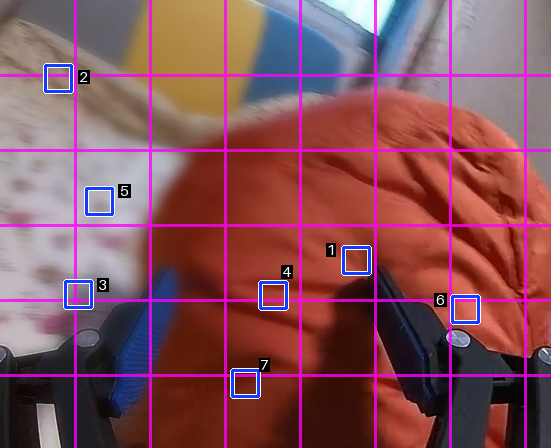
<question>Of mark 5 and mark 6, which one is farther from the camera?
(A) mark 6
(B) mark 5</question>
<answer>(B)</answer>
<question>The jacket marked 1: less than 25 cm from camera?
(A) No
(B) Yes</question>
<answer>(B)</answer>
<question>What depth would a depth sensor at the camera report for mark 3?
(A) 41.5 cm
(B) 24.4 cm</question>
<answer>(B)</answer>
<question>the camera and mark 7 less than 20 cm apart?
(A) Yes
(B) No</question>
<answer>(A)</answer>
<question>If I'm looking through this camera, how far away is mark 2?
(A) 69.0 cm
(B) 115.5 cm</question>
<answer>(A)</answer>
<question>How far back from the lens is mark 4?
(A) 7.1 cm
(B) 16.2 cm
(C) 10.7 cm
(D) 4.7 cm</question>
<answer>(C)</answer>
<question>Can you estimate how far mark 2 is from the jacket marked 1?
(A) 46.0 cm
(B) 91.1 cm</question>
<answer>(B)</answer>
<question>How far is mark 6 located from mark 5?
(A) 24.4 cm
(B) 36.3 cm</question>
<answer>(B)</answer>
